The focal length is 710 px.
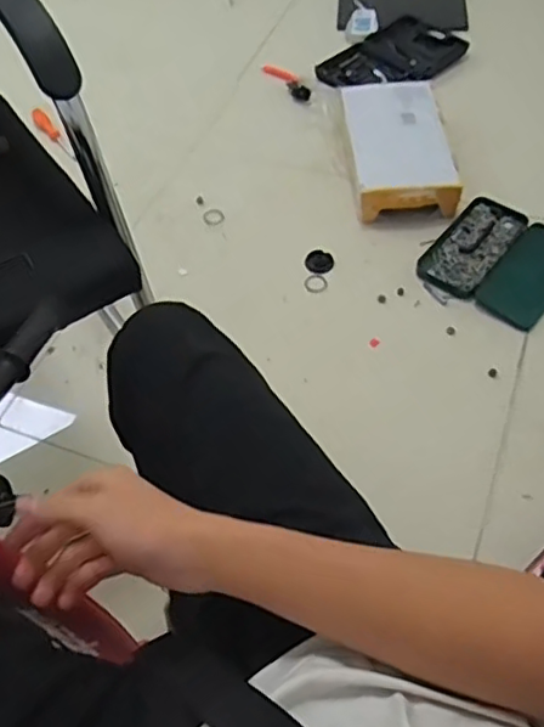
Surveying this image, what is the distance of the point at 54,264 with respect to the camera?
786mm

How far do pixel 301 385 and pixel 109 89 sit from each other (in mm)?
948

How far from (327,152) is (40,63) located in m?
0.936

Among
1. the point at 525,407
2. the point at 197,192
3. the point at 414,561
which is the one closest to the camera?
the point at 414,561

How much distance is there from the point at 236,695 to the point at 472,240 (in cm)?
113.7

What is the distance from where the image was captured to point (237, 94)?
67.11 inches

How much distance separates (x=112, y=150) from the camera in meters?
1.575

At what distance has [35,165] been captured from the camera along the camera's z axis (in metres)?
0.873

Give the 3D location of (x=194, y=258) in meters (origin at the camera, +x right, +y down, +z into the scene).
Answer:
(-0.154, -0.209, 1.420)

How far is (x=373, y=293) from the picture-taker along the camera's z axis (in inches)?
52.47

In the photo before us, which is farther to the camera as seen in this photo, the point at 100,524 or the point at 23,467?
the point at 23,467

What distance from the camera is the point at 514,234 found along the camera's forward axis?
4.515 ft

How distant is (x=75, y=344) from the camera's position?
128.0 centimetres

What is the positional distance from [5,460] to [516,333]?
89.4 cm

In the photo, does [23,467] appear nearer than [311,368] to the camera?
Yes

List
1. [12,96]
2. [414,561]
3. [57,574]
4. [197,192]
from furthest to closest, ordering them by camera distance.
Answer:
1. [197,192]
2. [12,96]
3. [57,574]
4. [414,561]

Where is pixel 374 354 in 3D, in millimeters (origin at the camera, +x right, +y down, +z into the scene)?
(183, -16, 1273)

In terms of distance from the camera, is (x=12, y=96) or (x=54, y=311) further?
(x=12, y=96)

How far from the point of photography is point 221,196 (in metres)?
1.503

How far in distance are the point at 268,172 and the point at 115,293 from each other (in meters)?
0.824

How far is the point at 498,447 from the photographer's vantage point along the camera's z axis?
3.765 ft

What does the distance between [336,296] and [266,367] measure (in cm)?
20.2

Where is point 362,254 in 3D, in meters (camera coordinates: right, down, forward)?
(0.175, -0.211, 1.390)
